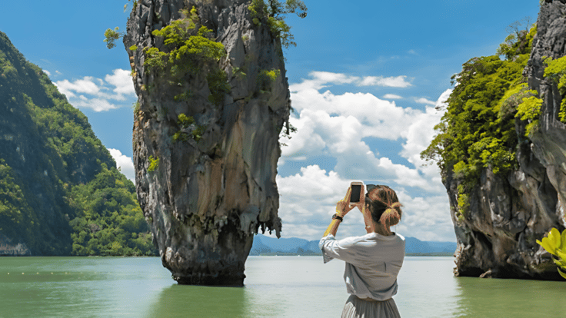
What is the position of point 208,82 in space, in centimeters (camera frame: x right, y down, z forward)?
(-355, -362, 2424)

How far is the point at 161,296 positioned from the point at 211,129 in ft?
25.5

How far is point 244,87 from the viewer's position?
971 inches

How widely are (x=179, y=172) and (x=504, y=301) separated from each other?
47.8ft

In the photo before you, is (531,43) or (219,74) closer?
(219,74)

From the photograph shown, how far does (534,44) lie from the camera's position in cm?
2123

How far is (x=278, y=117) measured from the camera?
85.9 ft

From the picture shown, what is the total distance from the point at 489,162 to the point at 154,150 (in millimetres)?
16893

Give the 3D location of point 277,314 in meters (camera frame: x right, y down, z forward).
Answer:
(-0.17, 4.43, 14.59)

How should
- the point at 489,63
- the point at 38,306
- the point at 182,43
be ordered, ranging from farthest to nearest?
the point at 489,63
the point at 182,43
the point at 38,306

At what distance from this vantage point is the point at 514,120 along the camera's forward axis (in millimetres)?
23793

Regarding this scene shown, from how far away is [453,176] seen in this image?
97.2 ft

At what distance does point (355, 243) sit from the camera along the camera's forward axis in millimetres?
3010

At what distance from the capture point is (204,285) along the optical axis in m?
24.2

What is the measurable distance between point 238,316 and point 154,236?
44.7ft

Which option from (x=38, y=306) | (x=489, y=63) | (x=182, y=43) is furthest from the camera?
(x=489, y=63)

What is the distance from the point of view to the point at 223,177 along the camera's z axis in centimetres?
2427

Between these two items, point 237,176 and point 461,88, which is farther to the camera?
point 461,88

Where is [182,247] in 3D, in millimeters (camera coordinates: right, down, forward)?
(-4787, 4233, 24528)

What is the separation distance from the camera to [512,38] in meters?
31.1

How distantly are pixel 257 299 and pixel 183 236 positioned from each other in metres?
7.20

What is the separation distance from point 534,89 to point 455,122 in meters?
7.95

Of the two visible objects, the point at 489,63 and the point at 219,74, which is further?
the point at 489,63
